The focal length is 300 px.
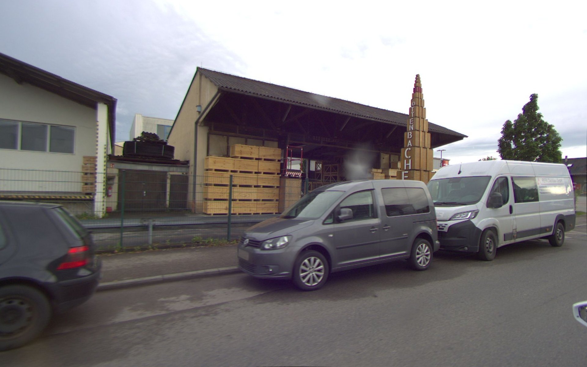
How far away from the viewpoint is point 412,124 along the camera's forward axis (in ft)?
43.8

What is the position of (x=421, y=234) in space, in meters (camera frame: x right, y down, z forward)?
(2.66, 1.00, 6.40)

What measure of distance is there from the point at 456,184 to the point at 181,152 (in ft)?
50.4

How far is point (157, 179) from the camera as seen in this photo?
1660 centimetres

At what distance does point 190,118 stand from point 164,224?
34.6ft

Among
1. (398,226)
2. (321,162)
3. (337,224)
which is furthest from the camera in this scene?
(321,162)

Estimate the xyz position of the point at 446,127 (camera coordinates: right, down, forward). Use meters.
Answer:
(11.44, -4.27, 22.84)

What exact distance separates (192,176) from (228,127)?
322 cm

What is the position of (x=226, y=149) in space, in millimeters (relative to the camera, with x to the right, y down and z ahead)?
(-3768, -1900, 16354)

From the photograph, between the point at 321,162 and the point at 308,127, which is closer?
the point at 308,127

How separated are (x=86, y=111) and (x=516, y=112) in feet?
96.8

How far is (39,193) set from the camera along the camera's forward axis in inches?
457

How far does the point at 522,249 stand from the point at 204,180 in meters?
13.1

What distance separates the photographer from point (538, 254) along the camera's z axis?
747 centimetres

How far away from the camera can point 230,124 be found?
16.5 m

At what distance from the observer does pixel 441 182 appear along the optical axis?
9.32m

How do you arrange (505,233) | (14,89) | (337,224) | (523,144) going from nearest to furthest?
(337,224) < (505,233) < (14,89) < (523,144)

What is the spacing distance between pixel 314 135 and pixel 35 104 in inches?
551

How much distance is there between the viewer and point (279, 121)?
1773 cm

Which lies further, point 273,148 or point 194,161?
point 273,148

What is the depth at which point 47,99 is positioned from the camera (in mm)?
13366

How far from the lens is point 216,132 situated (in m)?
16.1

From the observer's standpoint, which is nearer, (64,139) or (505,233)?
(505,233)
